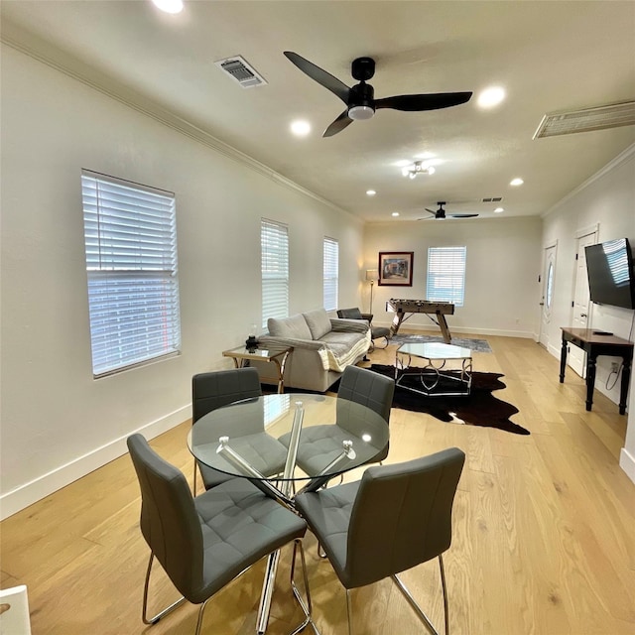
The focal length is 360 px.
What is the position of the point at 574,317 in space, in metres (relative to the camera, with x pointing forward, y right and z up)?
(5.28, 3.79, 0.01)

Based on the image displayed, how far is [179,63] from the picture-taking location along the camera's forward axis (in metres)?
2.25

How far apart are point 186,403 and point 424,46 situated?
3.31 metres

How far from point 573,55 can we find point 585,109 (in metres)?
0.86

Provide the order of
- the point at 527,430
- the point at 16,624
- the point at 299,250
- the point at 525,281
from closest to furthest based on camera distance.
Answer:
the point at 16,624
the point at 527,430
the point at 299,250
the point at 525,281

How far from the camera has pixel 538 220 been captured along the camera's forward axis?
7809 mm

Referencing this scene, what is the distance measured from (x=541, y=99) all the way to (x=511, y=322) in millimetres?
6395

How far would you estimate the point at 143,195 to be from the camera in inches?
113

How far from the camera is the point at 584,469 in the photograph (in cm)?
261

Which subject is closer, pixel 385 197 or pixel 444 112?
pixel 444 112

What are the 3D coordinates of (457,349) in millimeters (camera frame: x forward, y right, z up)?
(4684, 1833, -421)

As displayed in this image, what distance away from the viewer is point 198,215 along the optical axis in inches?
135

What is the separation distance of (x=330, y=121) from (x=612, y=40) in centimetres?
187

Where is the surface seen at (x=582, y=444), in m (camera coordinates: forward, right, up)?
(3.00, 2.22, -1.06)

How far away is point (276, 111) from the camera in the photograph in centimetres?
288

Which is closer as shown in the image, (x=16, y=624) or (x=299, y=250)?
(x=16, y=624)

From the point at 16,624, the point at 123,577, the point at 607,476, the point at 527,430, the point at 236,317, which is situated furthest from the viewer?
the point at 236,317

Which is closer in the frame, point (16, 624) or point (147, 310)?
point (16, 624)

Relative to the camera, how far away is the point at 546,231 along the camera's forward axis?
7.40 m

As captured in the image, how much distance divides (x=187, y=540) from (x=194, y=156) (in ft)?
10.6

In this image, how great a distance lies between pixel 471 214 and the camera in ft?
22.5

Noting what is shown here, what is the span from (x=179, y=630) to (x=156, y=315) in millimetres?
2209

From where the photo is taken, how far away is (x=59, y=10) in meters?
1.82
